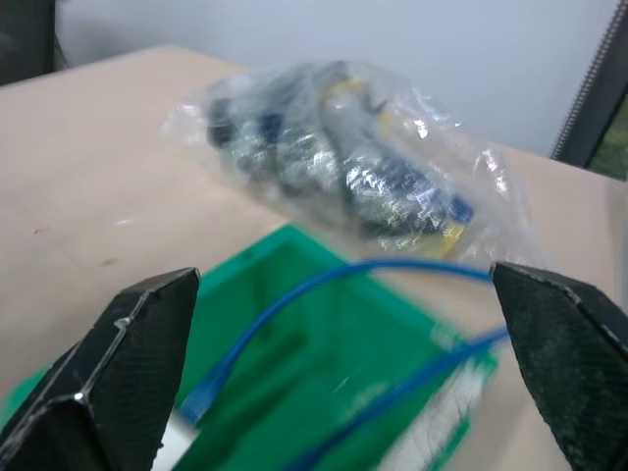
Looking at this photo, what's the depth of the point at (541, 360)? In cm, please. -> About 7.8 cm.
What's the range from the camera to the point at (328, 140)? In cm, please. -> About 32.4 cm.
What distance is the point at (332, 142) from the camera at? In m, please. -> About 0.323 m.
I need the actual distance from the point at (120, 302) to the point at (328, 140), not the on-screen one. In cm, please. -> About 27.3 cm.
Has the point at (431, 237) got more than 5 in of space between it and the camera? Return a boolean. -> True
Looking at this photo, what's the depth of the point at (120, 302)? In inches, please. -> About 2.8 in.
